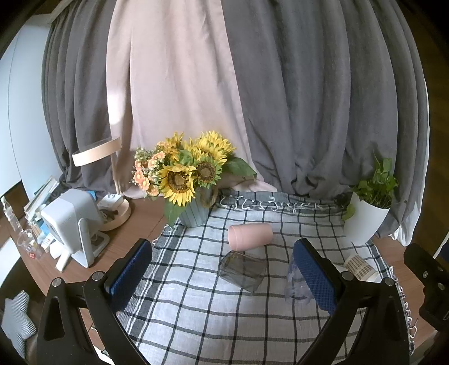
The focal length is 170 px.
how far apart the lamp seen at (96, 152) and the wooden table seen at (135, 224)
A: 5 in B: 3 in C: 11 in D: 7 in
C
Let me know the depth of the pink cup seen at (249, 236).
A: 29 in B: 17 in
B
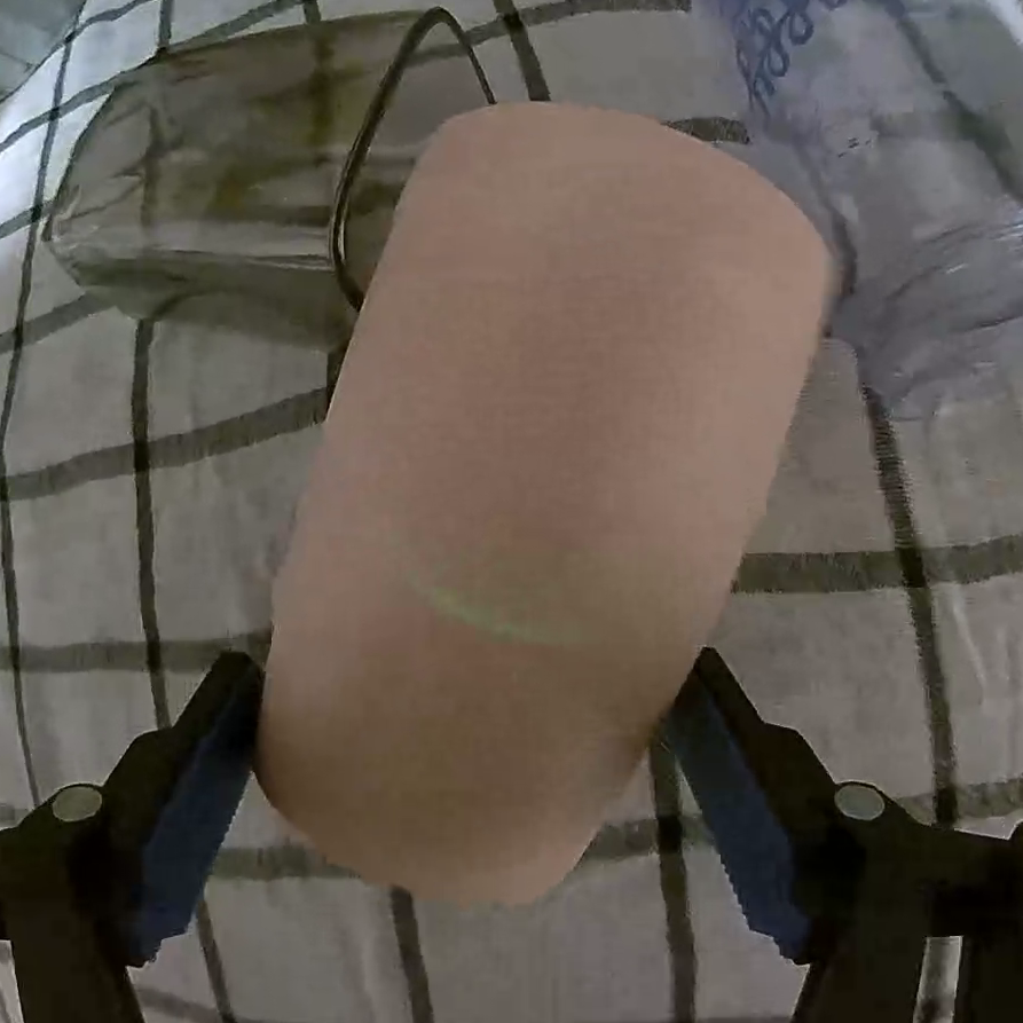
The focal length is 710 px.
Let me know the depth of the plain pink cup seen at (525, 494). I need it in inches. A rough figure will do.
3 in
